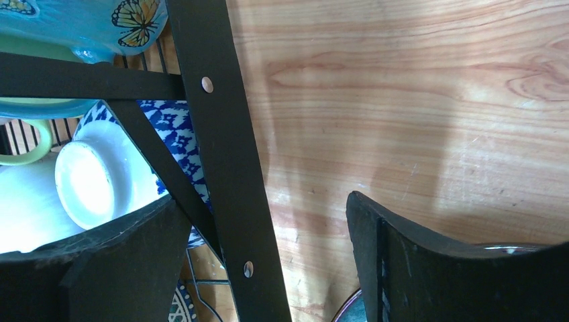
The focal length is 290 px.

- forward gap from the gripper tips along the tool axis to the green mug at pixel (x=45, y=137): 8 cm
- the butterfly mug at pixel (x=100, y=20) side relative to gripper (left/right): Left
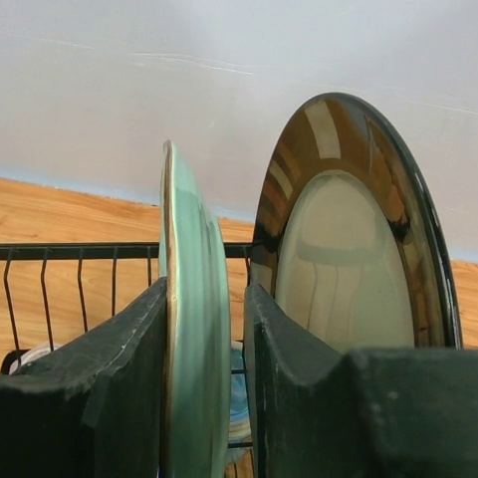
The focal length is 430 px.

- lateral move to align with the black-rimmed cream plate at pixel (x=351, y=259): Right 6 cm
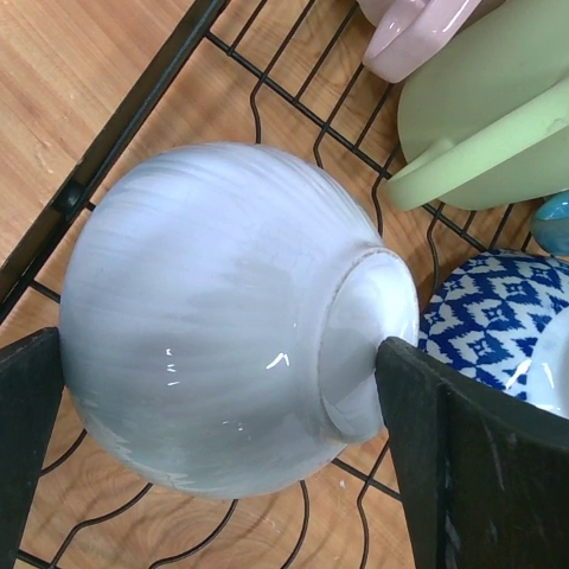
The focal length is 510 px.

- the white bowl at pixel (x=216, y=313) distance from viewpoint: 12 cm
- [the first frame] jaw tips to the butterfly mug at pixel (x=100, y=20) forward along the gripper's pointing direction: 9 cm
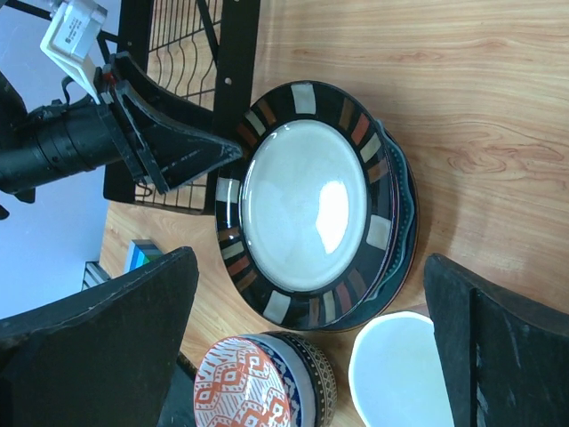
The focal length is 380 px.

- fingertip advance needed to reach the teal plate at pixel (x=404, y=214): 10 cm
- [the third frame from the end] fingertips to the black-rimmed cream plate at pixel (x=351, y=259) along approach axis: 3 cm
